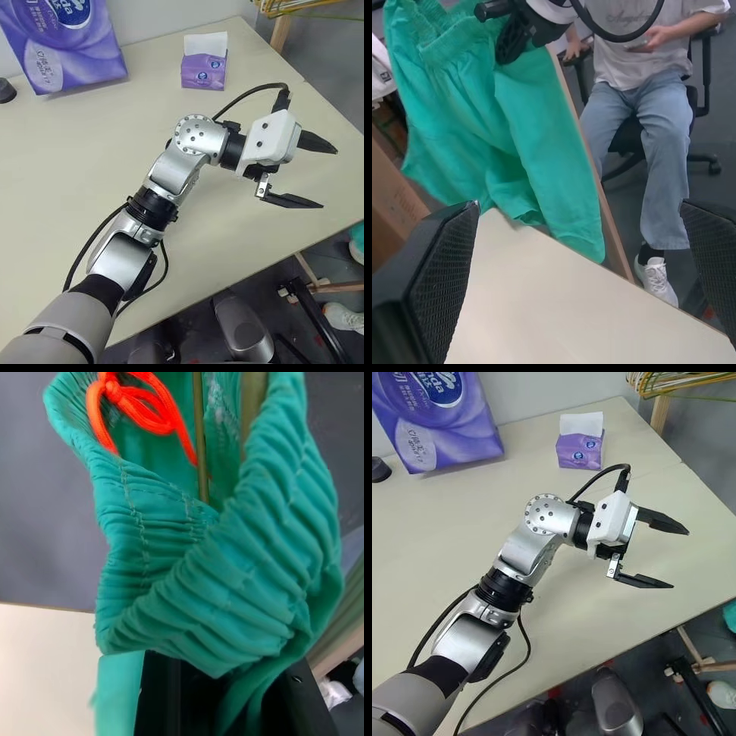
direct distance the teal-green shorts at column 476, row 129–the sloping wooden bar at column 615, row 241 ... 42 cm
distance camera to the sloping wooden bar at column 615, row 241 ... 67 cm
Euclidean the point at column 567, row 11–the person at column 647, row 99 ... 96 cm
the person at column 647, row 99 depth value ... 119 cm
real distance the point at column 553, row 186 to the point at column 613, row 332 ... 20 cm
